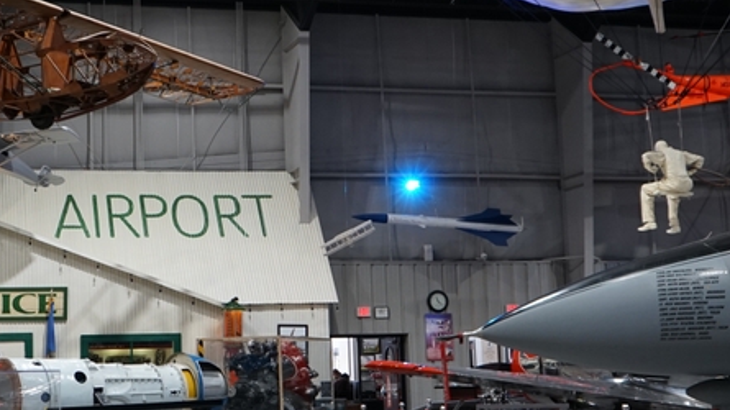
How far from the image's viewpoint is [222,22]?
887 inches

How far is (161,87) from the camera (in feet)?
55.1

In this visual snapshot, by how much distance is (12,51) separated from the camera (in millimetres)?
13912

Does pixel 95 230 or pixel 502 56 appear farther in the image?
pixel 502 56

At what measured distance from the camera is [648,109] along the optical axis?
1763 cm

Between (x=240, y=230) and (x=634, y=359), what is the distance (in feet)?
45.6

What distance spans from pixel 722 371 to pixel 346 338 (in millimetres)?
15376

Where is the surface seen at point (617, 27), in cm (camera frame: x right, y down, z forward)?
(563, -402, 2516)

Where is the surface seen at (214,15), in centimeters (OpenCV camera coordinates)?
(-321, -403, 2248)

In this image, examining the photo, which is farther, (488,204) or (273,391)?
(488,204)

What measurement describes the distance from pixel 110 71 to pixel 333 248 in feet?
26.9

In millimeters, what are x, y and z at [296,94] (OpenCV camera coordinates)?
(-1419, -2261, 21810)

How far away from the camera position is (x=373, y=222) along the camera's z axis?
21.4 m

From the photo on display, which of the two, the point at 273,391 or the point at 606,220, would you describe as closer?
the point at 273,391

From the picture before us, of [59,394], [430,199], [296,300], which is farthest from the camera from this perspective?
[430,199]

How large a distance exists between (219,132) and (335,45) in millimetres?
3403

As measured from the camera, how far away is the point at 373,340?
23.0 m

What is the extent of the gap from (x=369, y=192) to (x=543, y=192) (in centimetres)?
413

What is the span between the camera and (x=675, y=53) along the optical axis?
25710 mm

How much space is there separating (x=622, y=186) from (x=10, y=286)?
13.9 m

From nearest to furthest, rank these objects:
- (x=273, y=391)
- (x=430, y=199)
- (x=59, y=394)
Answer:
(x=59, y=394), (x=273, y=391), (x=430, y=199)

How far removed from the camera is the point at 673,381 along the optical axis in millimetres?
9023

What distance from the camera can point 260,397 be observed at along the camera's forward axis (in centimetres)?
1449
